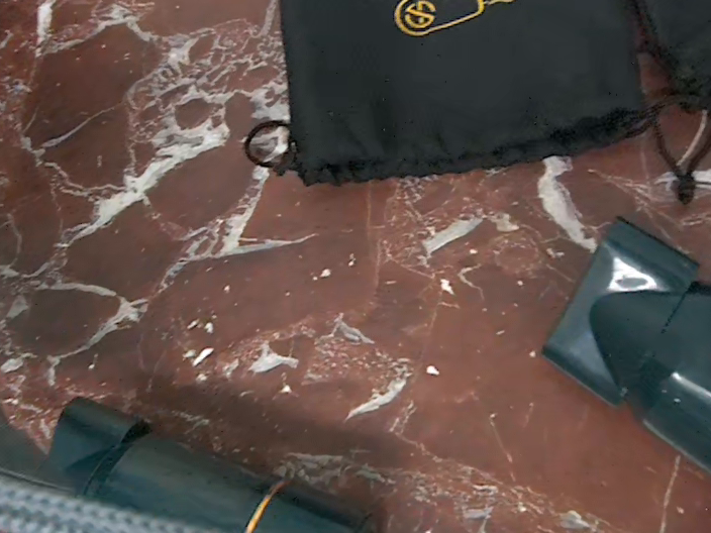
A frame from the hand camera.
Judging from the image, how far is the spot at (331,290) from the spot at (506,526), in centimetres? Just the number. 13.5
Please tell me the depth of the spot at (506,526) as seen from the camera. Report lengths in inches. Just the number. 12.4
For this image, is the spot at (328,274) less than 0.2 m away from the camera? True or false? false
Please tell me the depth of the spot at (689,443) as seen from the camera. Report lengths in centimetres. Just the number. 26.9
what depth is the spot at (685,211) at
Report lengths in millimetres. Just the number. 334
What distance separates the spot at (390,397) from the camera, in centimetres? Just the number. 34.5
